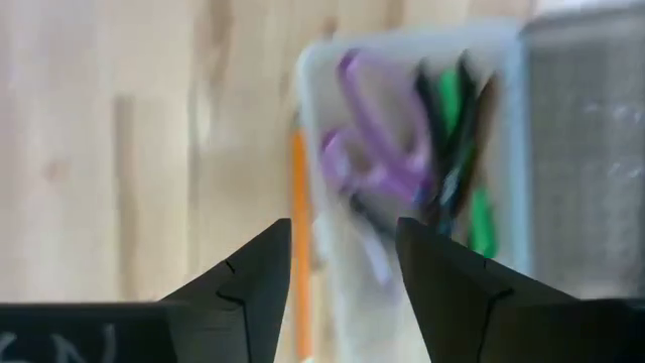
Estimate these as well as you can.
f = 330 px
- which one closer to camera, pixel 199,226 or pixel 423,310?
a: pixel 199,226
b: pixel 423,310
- b
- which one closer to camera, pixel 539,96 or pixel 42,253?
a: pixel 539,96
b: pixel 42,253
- b
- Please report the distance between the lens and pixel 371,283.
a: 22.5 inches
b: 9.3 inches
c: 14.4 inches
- b
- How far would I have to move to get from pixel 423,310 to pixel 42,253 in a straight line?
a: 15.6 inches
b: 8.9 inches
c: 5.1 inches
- b
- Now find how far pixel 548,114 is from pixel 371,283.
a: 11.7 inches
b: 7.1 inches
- b
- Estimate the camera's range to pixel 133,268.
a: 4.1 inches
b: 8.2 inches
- b
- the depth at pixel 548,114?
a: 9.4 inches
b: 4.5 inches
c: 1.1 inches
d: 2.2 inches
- a
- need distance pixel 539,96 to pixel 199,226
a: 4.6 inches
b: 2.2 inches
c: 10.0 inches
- c
